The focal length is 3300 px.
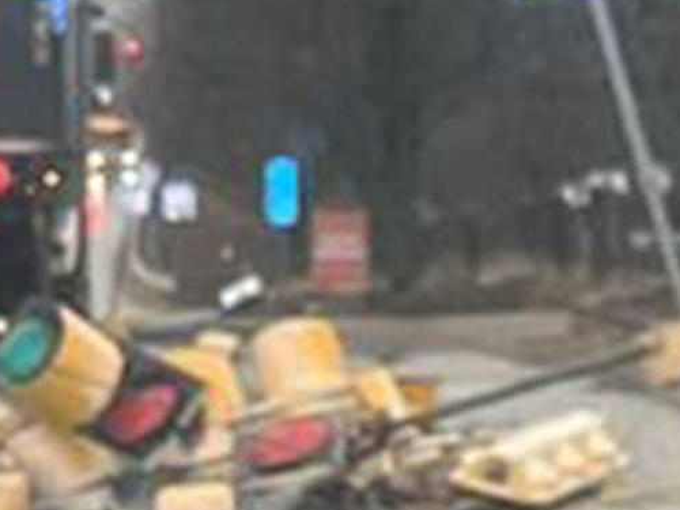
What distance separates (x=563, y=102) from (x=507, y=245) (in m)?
3.78

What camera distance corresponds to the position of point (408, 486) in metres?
14.6

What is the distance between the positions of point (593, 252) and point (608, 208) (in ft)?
3.88

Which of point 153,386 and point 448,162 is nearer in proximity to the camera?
point 153,386

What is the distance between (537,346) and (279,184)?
1923cm

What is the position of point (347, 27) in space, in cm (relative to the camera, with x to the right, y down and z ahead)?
(12, -366, 5327)

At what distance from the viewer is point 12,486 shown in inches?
538

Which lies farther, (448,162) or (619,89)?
(448,162)

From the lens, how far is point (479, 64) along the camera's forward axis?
54.3m

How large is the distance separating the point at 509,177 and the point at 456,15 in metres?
10.9

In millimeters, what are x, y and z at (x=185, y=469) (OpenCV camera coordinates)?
(-653, 909, 13983)

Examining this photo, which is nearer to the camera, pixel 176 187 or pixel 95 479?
pixel 95 479

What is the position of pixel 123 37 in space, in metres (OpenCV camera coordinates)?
(-1.93, -1.94, 29.32)

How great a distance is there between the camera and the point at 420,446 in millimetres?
15042

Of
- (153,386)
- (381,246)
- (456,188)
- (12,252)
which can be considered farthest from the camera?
(456,188)

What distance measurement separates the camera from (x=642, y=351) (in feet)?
47.0

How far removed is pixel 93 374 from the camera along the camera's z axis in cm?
1349

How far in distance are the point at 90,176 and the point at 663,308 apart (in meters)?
12.0

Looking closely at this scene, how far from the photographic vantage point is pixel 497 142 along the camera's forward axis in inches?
2498

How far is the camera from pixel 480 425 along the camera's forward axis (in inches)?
767

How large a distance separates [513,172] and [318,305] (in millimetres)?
18420

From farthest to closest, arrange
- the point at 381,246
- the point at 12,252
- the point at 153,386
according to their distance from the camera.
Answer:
the point at 381,246
the point at 12,252
the point at 153,386

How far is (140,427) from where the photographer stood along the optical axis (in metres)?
13.7
